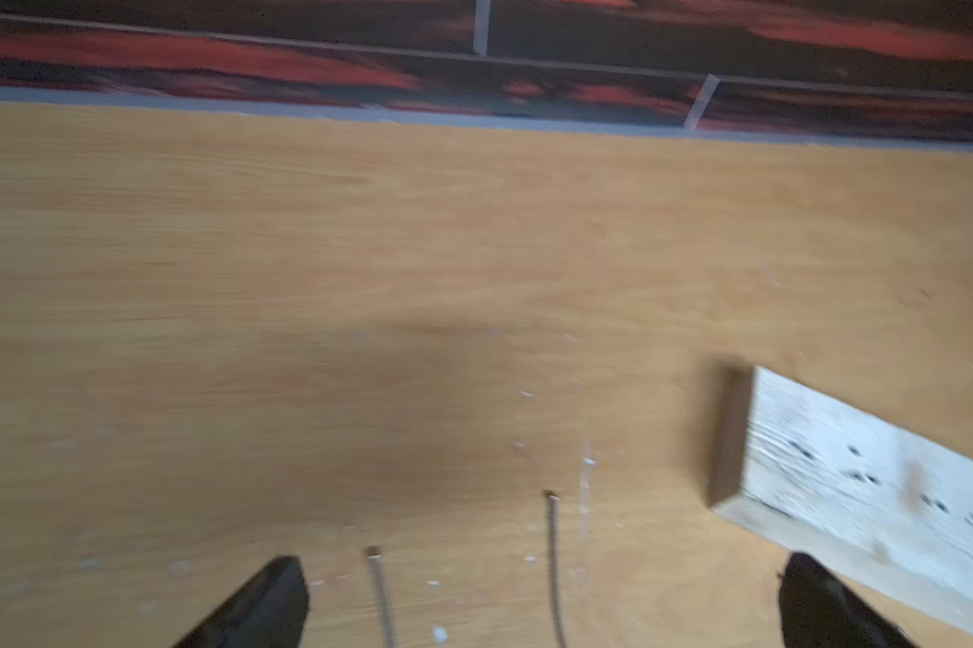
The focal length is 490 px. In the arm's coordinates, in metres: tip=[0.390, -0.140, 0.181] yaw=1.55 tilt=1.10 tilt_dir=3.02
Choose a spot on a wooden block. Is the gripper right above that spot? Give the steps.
Wooden block: pixel (906, 515)
Going straight down, the gripper lands at: (462, 634)
Error right in the image ≈ 0.228 m
Error up in the image ≈ 0.049 m
Image right, in the arm's axes = (cos(yaw), sin(yaw)) = (cos(1.55), sin(1.55)) = (0.021, 1.000)
Image up, in the arm's axes = (-sin(yaw), cos(yaw)) = (-1.000, 0.021)
Move = error right · image right + error up · image up = 0.228 · (0.021, 1.000) + 0.049 · (-1.000, 0.021) = (-0.044, 0.229) m
New position = tip + move = (0.390, -0.140) + (-0.044, 0.229) = (0.346, 0.089) m
Length of the move = √((-0.044)² + 0.229²) = 0.233 m
Lined up (within 0.02 m)? 0.233 ≥ 0.02, so no
